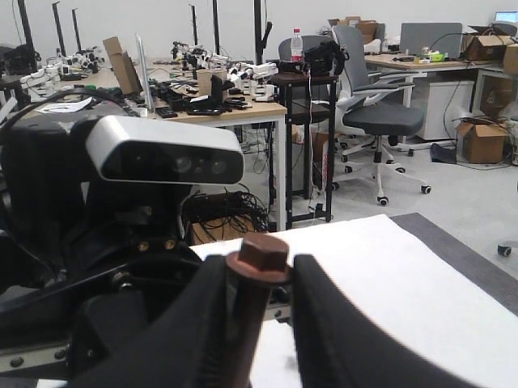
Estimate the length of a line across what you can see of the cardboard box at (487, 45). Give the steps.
Real size ≈ 20.4 cm
Edge pixels: (487, 35), (487, 60)
Size in pixels = 60 - 35 = 25 px
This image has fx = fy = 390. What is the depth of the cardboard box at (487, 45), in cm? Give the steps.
Depth = focal length * real size / size in pixels = 390 * 20.4 / 25 = 318.2 cm
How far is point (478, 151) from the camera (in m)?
3.12
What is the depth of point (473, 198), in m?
2.60
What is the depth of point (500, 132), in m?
3.05
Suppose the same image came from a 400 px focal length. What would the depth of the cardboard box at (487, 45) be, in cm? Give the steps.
Depth = focal length * real size / size in pixels = 400 * 20.4 / 25 = 326.4 cm
